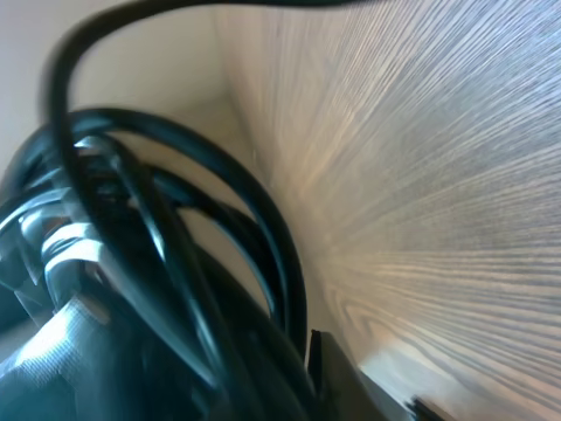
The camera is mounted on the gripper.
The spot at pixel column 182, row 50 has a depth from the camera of 30.4 inches.
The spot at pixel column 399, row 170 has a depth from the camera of 11.8 inches.
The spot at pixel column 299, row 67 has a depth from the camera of 16.2 inches.
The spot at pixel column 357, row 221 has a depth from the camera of 17.9 inches.
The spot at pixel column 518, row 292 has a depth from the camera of 8.7 inches.
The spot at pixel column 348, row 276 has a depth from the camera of 24.1 inches.
